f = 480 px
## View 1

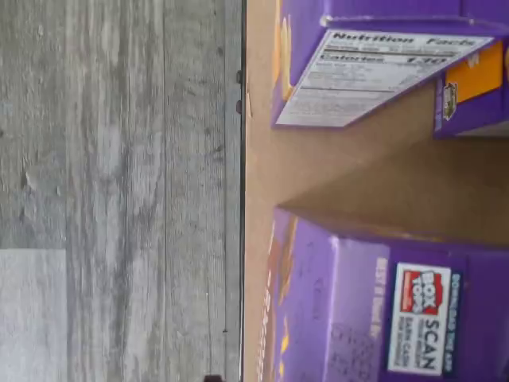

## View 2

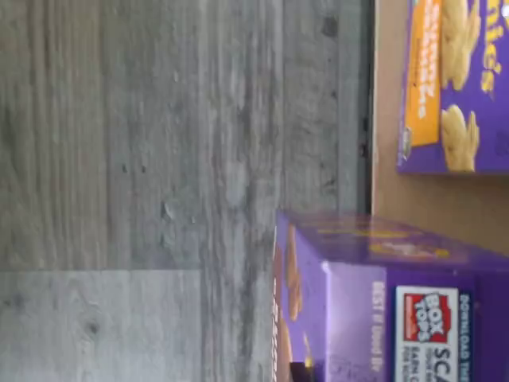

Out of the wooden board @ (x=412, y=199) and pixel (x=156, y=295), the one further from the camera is pixel (x=156, y=295).
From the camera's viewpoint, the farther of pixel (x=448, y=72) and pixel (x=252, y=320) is pixel (x=252, y=320).
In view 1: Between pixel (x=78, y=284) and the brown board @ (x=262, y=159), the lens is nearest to the brown board @ (x=262, y=159).
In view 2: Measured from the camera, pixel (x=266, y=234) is 17 inches away.
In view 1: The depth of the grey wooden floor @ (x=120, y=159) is 15 inches.
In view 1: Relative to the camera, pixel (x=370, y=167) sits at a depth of 12 inches.
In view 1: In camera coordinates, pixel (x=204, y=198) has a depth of 15 inches.
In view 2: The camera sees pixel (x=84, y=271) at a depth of 17 inches.
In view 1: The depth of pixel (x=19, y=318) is 15 inches.
